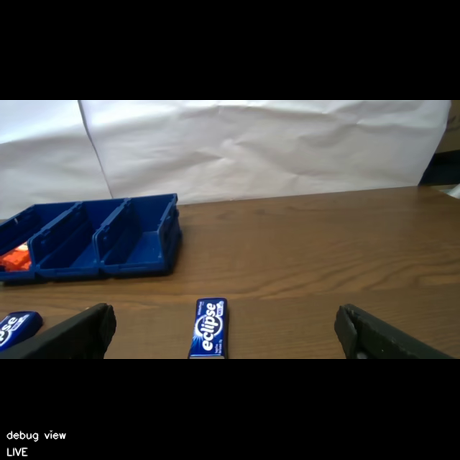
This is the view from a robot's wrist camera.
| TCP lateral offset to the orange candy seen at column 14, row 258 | Left by 351mm. |
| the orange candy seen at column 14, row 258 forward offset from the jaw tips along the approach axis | 233mm. |
